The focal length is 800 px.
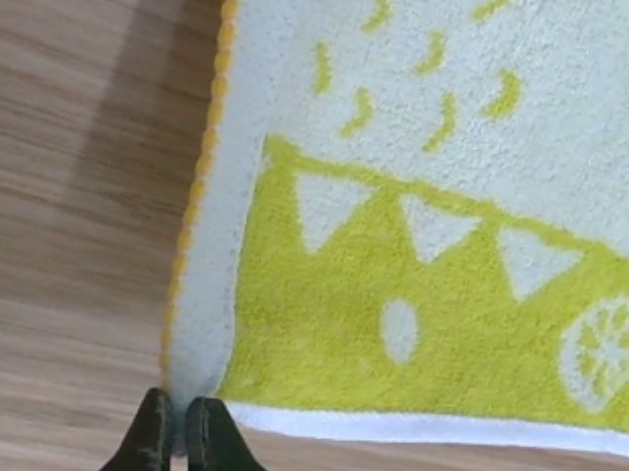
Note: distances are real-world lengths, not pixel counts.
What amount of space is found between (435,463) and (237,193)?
108mm

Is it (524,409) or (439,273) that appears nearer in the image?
(439,273)

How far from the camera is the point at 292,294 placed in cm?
17.3

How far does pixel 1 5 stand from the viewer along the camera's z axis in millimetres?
137

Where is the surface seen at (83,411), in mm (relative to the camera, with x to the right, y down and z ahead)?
(-52, 40, 173)

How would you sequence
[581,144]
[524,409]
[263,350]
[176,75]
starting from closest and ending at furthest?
[176,75], [263,350], [581,144], [524,409]

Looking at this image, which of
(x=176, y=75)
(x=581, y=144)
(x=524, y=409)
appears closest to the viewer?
(x=176, y=75)

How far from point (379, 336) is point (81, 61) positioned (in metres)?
0.090

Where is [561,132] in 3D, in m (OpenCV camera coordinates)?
(0.055, -0.023, 0.191)

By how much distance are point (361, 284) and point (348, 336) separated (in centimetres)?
1.3

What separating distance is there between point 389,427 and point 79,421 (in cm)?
7.5

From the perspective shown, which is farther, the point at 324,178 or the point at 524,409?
the point at 524,409

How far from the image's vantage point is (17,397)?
0.165 m

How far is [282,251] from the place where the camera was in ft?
0.557

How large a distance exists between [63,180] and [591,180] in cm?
12.3

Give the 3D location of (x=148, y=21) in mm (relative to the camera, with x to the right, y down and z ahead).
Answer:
(-31, -39, 148)

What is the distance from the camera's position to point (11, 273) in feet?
0.507

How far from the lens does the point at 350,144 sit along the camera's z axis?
170 mm

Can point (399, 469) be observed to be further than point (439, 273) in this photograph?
Yes

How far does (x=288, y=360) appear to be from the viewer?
17.8 cm

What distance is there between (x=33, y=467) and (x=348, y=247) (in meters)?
0.088

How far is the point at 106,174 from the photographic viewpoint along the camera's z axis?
0.155 m

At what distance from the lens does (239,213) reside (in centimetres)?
16.1
